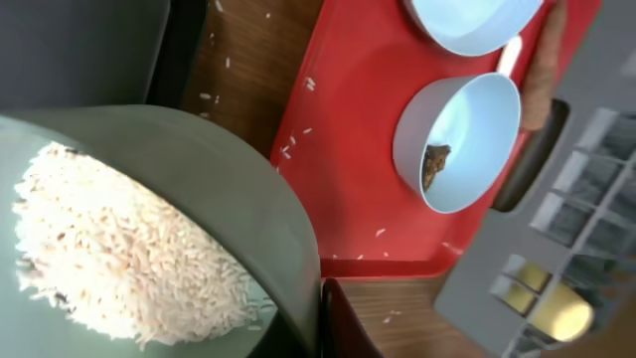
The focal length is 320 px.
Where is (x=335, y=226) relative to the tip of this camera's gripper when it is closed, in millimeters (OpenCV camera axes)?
(15, 7, 188)

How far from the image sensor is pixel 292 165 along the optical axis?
0.237 m

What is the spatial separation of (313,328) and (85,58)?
166 mm

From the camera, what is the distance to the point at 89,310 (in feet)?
0.359

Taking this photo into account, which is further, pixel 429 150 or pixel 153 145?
pixel 429 150

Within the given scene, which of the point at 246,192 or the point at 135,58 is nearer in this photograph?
the point at 246,192

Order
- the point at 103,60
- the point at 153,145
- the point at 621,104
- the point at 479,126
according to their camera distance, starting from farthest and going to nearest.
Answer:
the point at 621,104
the point at 479,126
the point at 103,60
the point at 153,145

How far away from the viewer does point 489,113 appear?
0.939 feet

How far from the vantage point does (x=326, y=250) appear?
11.39 inches

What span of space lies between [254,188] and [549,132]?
0.433 metres

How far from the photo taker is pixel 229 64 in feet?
0.621

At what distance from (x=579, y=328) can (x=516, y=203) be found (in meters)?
0.160

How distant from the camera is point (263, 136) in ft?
0.717

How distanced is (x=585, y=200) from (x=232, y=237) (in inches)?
16.67

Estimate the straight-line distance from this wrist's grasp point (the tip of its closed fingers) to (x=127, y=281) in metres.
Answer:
0.067

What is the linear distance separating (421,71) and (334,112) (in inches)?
3.41

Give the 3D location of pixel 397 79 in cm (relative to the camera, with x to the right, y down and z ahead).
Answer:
(6.2, -7.9, 25.3)

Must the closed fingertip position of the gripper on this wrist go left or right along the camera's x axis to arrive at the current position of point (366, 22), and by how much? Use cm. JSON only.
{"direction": "right", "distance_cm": 3.3}

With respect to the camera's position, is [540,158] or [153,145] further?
[540,158]

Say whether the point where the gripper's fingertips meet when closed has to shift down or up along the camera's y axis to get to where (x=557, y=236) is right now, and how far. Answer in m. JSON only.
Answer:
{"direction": "down", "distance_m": 0.030}

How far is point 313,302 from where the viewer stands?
3.09 inches

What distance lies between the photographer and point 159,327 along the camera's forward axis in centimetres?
11.5

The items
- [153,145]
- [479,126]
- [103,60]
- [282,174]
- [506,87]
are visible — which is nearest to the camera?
[153,145]

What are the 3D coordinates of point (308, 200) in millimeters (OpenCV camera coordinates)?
(-8, 16, 257)

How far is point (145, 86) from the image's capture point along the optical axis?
17.1 cm

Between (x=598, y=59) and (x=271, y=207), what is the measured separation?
0.445 meters

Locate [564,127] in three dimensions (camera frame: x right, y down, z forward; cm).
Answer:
(28.5, -6.0, 36.9)
